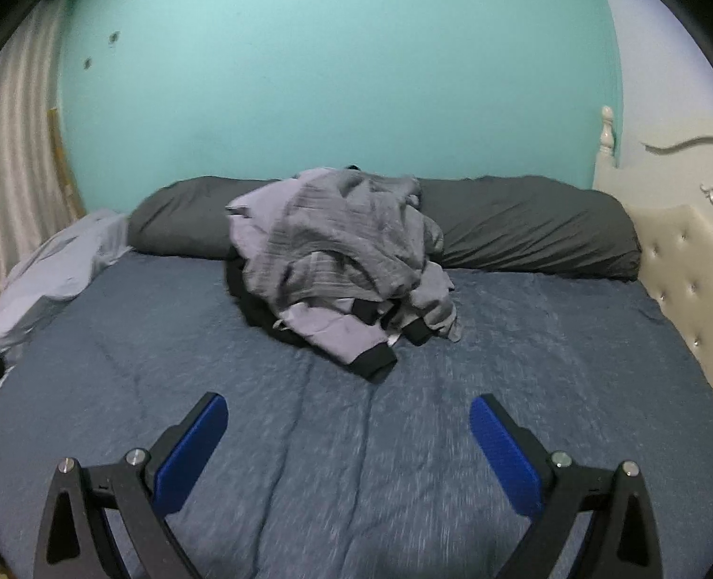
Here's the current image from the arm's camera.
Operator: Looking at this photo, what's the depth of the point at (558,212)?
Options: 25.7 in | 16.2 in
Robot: 25.7 in
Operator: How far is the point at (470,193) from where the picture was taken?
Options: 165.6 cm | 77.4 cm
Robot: 77.4 cm
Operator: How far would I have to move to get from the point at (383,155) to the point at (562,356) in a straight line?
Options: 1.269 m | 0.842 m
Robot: 0.842 m
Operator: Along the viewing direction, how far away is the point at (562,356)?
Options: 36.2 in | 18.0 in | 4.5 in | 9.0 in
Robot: 18.0 in
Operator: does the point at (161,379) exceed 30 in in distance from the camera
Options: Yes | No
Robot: No
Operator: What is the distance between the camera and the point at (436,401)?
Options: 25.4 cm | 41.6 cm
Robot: 41.6 cm
